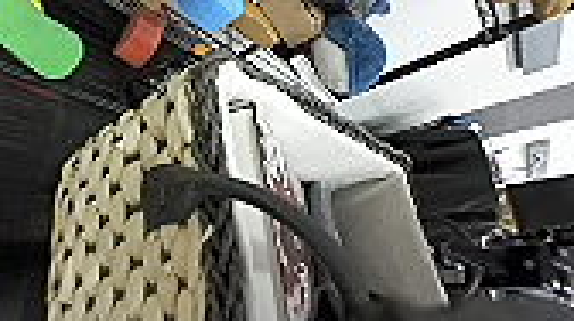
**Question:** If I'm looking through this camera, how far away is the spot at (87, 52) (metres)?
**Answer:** about 0.324 m

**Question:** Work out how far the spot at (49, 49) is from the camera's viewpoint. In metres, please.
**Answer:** about 0.280 m

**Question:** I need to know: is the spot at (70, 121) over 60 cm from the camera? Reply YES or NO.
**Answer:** NO

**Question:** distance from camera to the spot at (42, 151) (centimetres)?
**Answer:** about 27.5 cm

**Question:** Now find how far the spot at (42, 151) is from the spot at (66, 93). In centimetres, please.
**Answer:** about 6.4 cm

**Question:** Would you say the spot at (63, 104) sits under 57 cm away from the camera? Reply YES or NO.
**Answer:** YES

